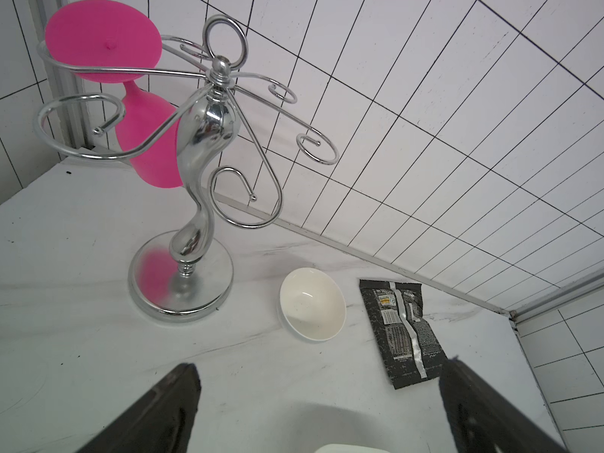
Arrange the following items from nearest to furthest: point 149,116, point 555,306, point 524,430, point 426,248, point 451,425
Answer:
1. point 524,430
2. point 451,425
3. point 149,116
4. point 426,248
5. point 555,306

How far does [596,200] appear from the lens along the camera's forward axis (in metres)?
0.488

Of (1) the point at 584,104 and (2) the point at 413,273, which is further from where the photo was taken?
(2) the point at 413,273

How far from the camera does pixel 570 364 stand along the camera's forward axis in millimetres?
613

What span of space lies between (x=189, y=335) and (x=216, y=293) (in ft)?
0.215

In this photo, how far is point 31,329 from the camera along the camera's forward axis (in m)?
0.311

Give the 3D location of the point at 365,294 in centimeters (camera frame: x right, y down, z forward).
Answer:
(13.9, 13.6, 54.0)

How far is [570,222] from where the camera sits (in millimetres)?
529

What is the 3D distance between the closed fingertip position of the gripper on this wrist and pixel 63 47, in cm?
26.0

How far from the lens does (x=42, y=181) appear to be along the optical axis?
1.385 ft

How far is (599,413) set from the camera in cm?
54.7

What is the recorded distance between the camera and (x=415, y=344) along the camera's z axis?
501 mm

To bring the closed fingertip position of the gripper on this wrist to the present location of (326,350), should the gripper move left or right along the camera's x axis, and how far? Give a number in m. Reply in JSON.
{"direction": "right", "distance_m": 0.040}

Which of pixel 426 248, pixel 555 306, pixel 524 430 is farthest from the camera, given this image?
pixel 555 306

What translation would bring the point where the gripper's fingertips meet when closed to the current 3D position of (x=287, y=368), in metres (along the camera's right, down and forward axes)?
(-0.025, 0.155, 0.299)

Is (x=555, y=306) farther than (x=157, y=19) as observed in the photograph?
Yes

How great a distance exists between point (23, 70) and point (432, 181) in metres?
0.689

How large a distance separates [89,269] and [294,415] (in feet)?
1.136

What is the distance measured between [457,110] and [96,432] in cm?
63.2

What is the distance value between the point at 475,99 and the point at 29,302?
0.679 metres

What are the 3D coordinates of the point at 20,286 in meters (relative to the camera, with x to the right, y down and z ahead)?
(-0.347, 0.070, 0.331)

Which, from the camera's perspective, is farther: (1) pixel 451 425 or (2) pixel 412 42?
(2) pixel 412 42

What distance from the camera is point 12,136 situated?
1.321ft

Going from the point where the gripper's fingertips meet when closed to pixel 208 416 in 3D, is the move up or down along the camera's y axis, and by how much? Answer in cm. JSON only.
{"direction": "down", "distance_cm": 17.2}

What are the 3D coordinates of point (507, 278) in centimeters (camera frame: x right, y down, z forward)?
(55.9, 13.3, 66.3)

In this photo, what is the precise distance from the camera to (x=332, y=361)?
42.8 cm

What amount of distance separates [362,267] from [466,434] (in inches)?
21.11
